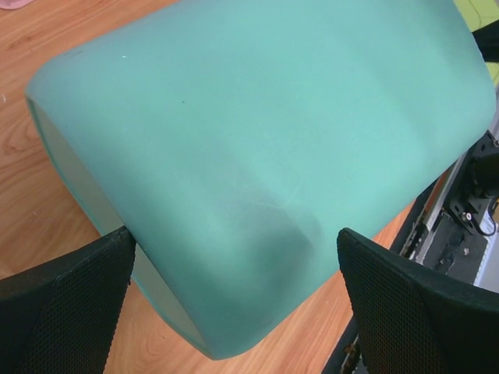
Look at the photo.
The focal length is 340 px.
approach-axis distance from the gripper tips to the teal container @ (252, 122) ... 4.5 cm
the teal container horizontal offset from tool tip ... 0.7 cm right
